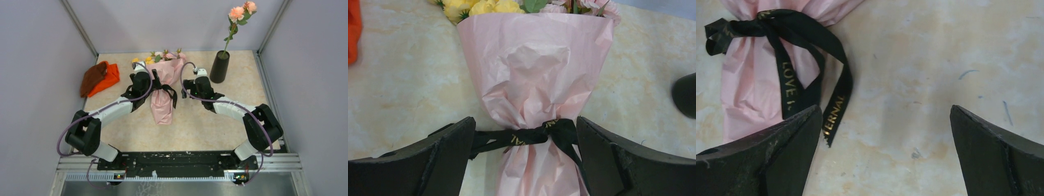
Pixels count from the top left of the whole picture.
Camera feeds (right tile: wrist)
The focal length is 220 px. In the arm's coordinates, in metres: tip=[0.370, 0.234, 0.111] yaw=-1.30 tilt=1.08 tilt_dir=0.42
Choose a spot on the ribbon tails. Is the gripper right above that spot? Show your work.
Ribbon tails: at (839, 100)
Going straight down, the gripper lands at: (909, 114)
Gap right in the image ≈ -0.083 m
Gap up in the image ≈ 0.016 m
Image right, in the arm's axes = (cos(yaw), sin(yaw)) = (cos(-1.30), sin(-1.30)) = (0.267, -0.964)
Image up, in the arm's axes = (-sin(yaw), cos(yaw)) = (0.964, 0.267)
Move = gap right * image right + gap up * image up = -0.083 * (0.267, -0.964) + 0.016 * (0.964, 0.267) = (-0.007, 0.084) m
Goal = tip + move = (0.370, 0.234) + (-0.007, 0.084) = (0.363, 0.318) m
Distance to move = sqrt((-0.007)^2 + 0.084^2) = 0.084 m
Lined up (within 0.02 m)? 0.084 >= 0.02, so no
